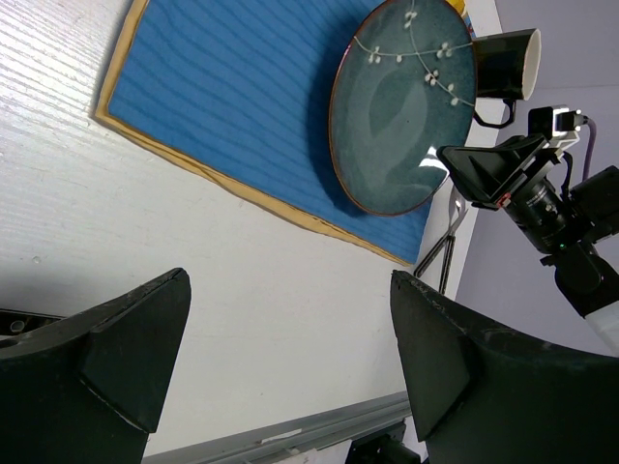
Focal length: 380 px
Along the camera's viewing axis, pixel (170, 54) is 22.8 cm out.
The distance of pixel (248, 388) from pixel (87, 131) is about 25.4 cm.
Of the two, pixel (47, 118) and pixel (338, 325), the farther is pixel (338, 325).
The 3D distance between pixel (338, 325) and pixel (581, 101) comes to 76.1 cm.
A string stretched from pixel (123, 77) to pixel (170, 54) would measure 3.6 cm.
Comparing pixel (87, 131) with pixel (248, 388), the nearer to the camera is pixel (87, 131).
